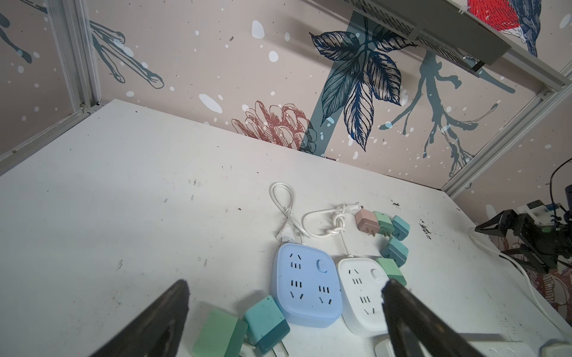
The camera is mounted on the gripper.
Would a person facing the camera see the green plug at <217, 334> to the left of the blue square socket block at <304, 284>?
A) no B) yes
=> A
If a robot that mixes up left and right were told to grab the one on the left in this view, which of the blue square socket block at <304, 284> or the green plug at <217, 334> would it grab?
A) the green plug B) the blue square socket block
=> B
